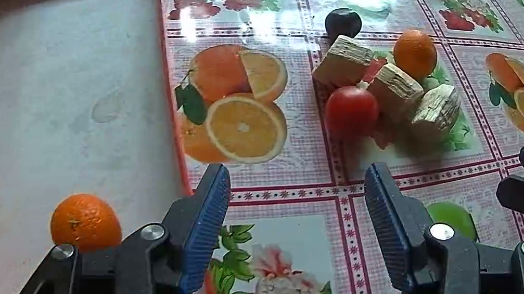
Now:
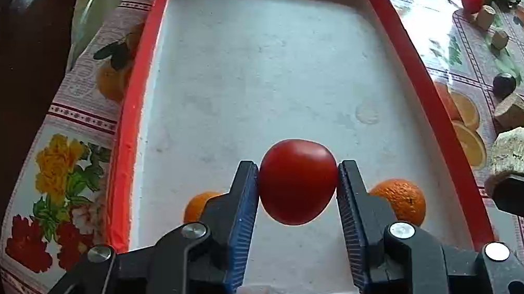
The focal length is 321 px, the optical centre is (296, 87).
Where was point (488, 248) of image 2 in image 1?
on the gripper
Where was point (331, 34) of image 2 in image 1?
[101, 22]
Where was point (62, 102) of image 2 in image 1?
out of view
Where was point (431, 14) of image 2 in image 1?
out of view
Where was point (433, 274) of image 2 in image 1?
on the gripper
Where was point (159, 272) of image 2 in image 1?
on the gripper
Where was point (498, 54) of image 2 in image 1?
out of view
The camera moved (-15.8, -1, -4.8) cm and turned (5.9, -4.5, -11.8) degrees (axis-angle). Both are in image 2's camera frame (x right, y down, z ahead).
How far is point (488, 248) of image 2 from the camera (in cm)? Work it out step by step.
Match in image 1: it moves with the camera, so can't triangulate
Depth ~ 6.6 cm
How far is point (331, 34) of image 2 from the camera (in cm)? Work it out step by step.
Match in image 1: (101, 22)
Lens distortion: too large to triangulate
Depth ~ 28.3 cm
